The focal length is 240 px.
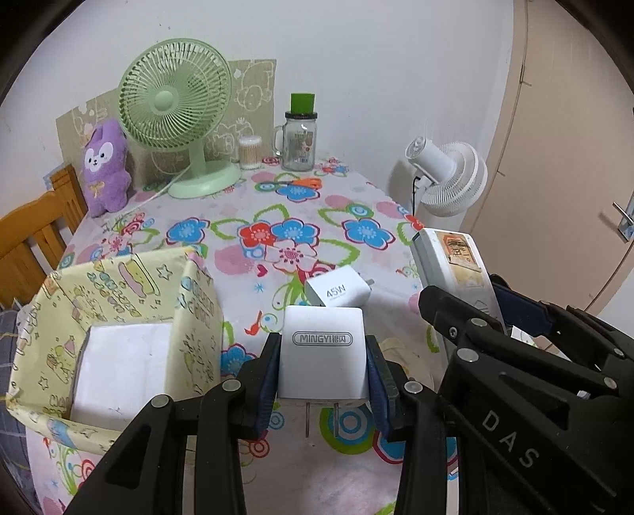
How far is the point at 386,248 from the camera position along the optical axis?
1.126 ft

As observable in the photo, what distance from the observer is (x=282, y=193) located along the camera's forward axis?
441 millimetres

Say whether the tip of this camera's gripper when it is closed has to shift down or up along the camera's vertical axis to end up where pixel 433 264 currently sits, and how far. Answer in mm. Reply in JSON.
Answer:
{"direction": "up", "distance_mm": 41}

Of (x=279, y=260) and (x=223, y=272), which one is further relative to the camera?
(x=279, y=260)

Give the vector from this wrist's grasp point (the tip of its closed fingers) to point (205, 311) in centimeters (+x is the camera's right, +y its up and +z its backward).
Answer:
(-8.7, 0.8, -4.2)

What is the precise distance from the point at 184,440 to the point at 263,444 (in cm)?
12.7

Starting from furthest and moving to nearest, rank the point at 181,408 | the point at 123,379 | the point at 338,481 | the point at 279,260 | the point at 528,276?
the point at 528,276, the point at 279,260, the point at 123,379, the point at 338,481, the point at 181,408

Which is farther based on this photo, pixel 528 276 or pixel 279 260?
pixel 528 276

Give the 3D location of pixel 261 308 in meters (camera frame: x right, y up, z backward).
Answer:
(-0.062, -0.034, -0.255)

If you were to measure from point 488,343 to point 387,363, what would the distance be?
0.041 meters

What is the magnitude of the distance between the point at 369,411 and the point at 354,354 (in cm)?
12.1

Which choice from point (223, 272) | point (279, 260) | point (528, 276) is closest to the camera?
point (223, 272)

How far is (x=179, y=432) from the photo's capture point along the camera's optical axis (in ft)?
0.193

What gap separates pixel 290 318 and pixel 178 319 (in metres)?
0.074

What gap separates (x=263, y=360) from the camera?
0.092 metres

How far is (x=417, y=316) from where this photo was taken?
26.2 cm

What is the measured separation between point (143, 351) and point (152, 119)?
0.348 metres

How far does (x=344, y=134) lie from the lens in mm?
640

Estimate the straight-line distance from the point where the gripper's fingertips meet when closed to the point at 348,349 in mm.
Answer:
31

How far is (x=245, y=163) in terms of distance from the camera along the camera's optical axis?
0.518 m

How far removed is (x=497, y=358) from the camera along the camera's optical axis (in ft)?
0.205

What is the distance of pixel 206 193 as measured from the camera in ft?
1.401

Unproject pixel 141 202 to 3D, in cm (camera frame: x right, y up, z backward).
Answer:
(-39.1, 16.5, -41.4)

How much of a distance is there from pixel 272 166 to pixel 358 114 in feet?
1.059

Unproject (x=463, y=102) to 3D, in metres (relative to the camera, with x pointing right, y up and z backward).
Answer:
(0.578, 0.700, -0.662)

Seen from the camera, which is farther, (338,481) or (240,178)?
(240,178)

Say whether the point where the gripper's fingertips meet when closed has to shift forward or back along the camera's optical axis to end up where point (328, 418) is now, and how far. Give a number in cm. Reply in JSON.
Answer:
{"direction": "forward", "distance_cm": 5.0}
